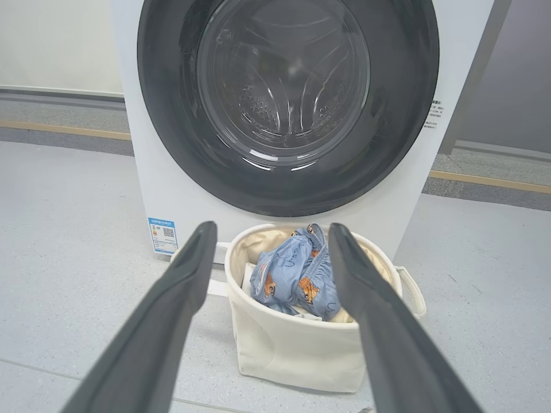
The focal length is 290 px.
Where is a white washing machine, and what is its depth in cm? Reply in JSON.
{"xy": [156, 172], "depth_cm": 62.6}
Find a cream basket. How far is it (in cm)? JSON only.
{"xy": [294, 355], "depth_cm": 47.9}
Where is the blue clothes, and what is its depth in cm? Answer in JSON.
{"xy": [291, 275], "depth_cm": 50.2}
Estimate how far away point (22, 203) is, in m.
0.975
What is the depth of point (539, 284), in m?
0.837
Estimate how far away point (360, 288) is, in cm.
7.3
